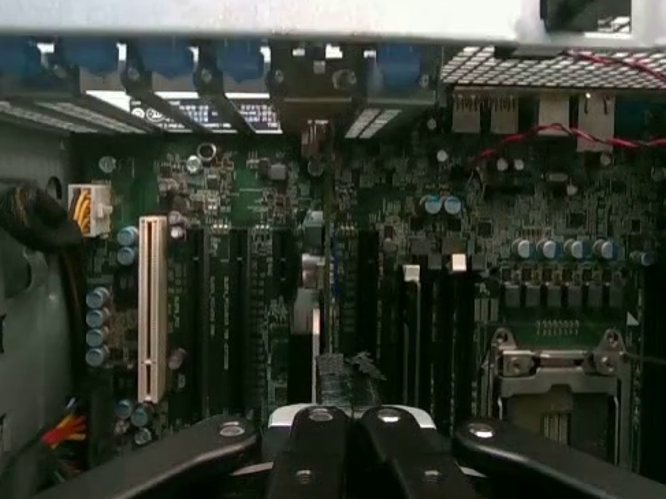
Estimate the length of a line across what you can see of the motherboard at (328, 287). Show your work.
Physical size ~ 27.4 cm
Opposite edges: (88, 286), (643, 290)
Size in the image = sqrt((643 - 88)**2 + (290 - 286)**2) = 555 px
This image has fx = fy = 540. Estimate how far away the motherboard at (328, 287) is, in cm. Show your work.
Distance from the camera = focal length * physical size / size in the image = 540 * 27.4 / 555 = 26.7 cm
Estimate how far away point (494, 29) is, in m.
0.112
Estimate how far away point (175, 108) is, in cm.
18.6
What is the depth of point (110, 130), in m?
0.242
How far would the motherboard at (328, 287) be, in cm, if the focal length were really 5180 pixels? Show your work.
Distance from the camera = focal length * physical size / size in the image = 5180 * 27.4 / 555 = 255.7 cm
